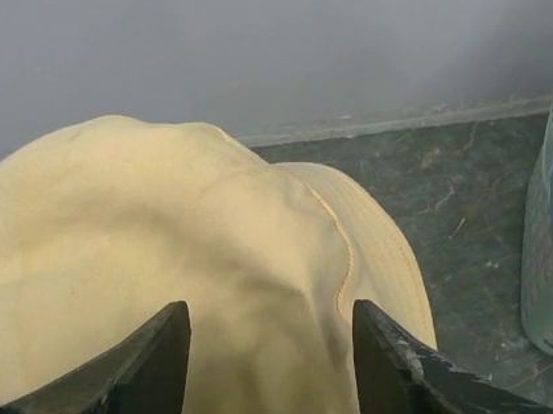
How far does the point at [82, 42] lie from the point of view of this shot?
553 millimeters

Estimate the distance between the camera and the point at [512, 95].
655 millimeters

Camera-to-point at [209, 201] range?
155 millimeters

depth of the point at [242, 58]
579 millimeters

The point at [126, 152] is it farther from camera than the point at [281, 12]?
no

